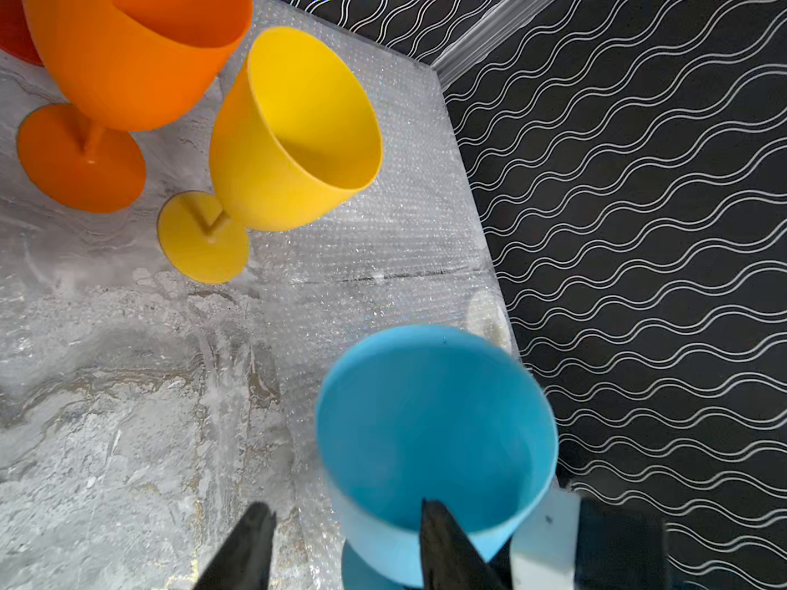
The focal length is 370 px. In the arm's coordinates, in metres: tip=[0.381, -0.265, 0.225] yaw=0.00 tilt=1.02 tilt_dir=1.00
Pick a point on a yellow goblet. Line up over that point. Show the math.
Yellow goblet: pixel (304, 98)
Going straight down, the gripper lands at: (142, 485)
Offset right in the image ≈ 0.020 m
Offset up in the image ≈ 0.201 m
Image right, in the arm's axes = (cos(yaw), sin(yaw)) = (cos(0.00), sin(0.00)) = (1.000, 0.000)
Image up, in the arm's axes = (-sin(yaw), cos(yaw)) = (0.000, 1.000)
Move = offset right * image right + offset up * image up = 0.020 * (1.000, 0.000) + 0.201 * (0.000, 1.000) = (0.020, 0.201) m
Goal = tip + move = (0.381, -0.265) + (0.020, 0.201) = (0.401, -0.064) m
Length of the move = sqrt(0.020^2 + 0.201^2) = 0.202 m
Lined up before moving (within 0.02 m)? 0.202 >= 0.02, so no
